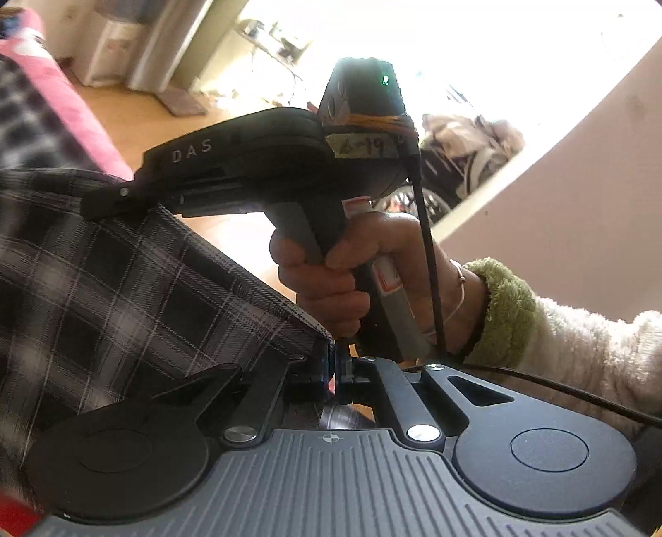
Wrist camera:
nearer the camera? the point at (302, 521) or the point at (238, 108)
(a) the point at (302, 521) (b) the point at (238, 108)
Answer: a
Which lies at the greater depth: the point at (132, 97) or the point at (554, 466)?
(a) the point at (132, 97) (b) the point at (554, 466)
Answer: a
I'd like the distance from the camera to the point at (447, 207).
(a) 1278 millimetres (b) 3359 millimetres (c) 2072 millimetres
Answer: a
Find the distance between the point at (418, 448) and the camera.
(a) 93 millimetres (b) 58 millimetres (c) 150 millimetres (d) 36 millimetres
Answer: b
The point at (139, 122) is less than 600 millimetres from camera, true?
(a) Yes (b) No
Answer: b
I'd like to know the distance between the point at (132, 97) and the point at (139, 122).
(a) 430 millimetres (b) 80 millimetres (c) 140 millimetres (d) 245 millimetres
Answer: d
